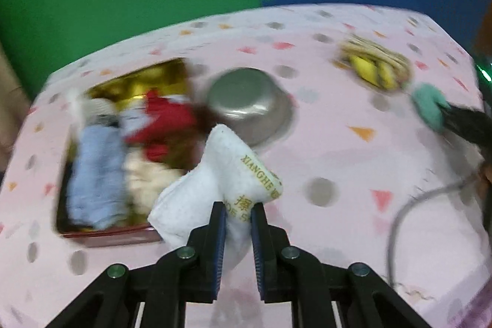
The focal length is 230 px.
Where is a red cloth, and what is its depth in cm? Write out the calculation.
Pixel: (171, 117)
Endpoints: (148, 159), (174, 102)
Apparent size = √((174 - 148)² + (159 - 102)²) = 63 px
True size ≈ 6.3 cm
Distance = focal length · true size / apparent size = 230 · 6.3 / 63 = 23.0 cm
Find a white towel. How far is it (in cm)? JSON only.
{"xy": [229, 174], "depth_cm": 12.5}
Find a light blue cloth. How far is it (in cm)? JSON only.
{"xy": [96, 182], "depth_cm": 19.7}
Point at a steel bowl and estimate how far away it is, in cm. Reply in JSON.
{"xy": [245, 100], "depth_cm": 25.2}
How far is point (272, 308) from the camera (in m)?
0.162
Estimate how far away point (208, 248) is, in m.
0.078
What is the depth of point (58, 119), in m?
0.352
